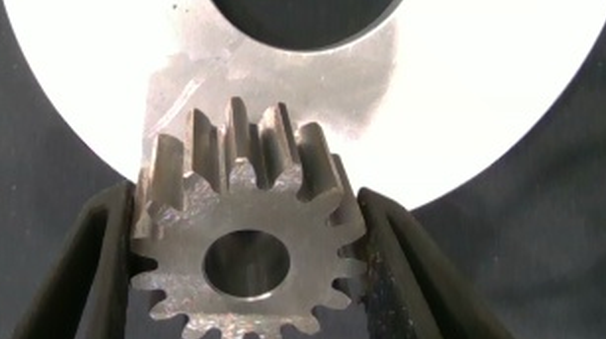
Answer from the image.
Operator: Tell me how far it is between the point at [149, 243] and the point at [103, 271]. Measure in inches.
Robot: 0.6 inches.
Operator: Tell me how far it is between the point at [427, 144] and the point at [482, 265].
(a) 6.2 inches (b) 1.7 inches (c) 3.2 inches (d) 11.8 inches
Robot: b
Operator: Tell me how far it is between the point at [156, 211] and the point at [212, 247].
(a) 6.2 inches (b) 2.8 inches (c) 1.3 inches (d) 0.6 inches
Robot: d
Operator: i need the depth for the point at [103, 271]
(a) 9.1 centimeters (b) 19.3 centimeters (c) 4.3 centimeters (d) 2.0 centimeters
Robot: a
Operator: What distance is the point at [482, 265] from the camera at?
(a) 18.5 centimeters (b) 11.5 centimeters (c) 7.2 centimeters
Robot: a
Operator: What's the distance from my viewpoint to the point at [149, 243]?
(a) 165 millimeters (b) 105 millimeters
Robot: b
